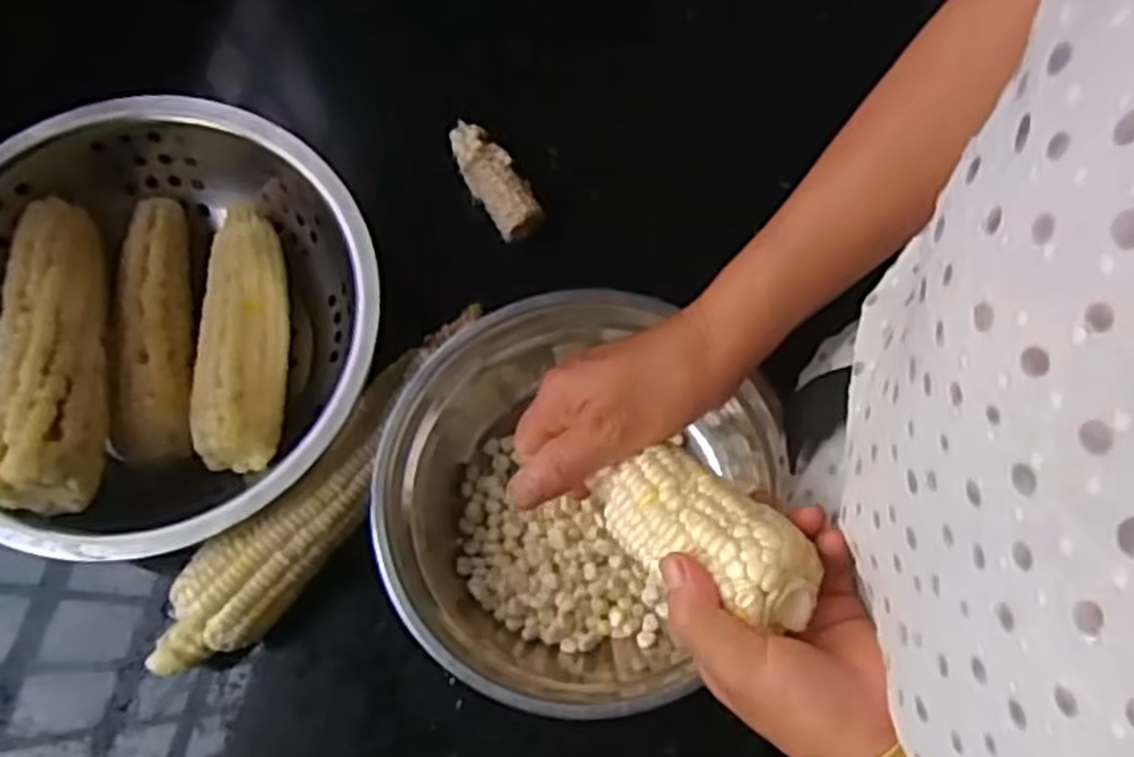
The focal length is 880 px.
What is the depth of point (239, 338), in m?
0.507
